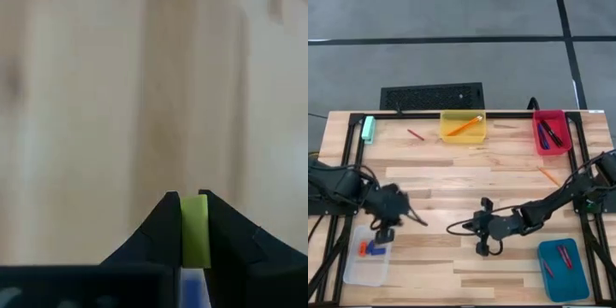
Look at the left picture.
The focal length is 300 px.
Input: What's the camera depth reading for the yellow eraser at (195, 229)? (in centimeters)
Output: 9 cm.
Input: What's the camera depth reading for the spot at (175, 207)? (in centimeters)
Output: 9 cm.
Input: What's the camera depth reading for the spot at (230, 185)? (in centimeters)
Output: 27 cm.
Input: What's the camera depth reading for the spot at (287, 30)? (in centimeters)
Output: 29 cm.
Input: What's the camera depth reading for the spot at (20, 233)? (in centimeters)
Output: 23 cm.
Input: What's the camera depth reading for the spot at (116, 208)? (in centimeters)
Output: 25 cm.
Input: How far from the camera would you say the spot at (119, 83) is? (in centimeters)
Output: 25 cm.
